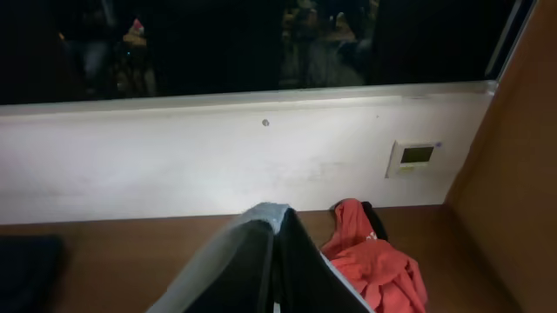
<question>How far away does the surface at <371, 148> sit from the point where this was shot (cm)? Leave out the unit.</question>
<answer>75.6</answer>
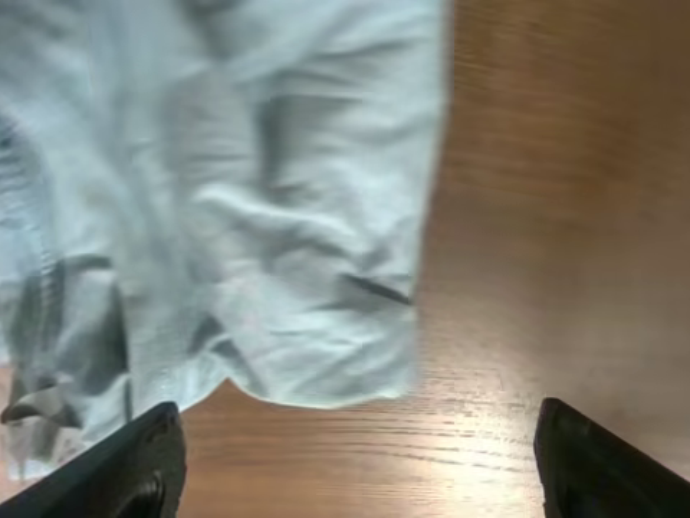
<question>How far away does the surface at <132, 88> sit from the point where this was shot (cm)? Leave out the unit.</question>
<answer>19.8</answer>
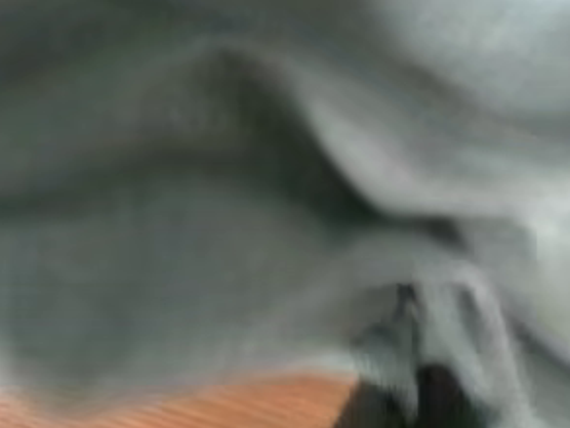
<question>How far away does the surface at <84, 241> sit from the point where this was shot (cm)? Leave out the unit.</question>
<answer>12.0</answer>
